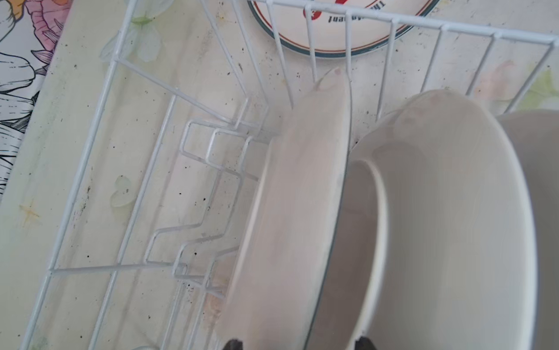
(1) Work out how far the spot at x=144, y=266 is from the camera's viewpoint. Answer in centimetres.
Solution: Around 32 cm.
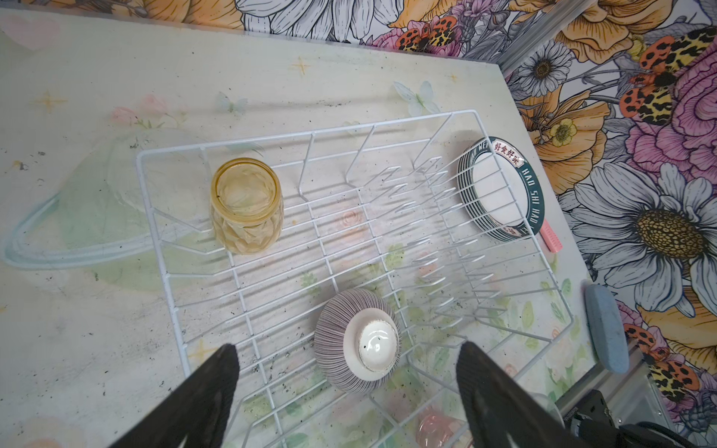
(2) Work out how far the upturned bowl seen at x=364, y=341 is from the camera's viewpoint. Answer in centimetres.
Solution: Around 27 cm.
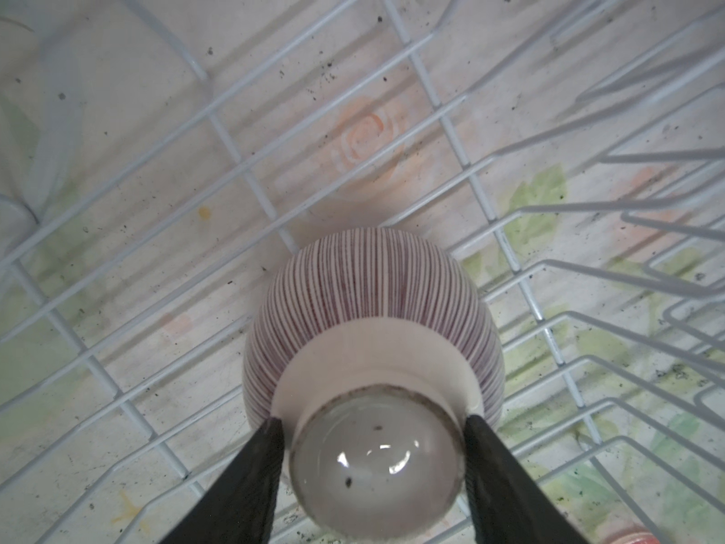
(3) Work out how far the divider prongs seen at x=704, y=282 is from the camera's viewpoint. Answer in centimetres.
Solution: Around 16 cm.
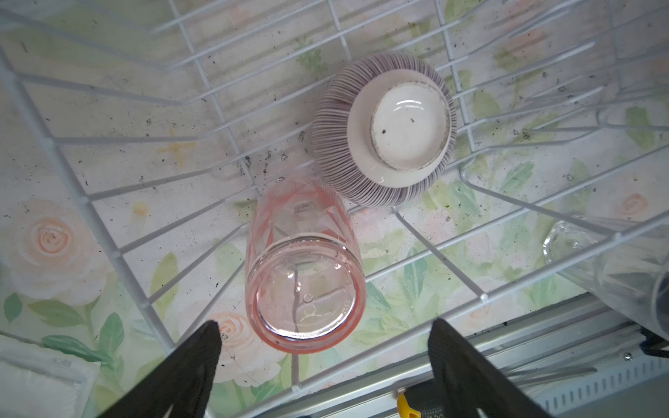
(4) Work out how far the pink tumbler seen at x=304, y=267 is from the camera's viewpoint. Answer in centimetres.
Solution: Around 11 cm.
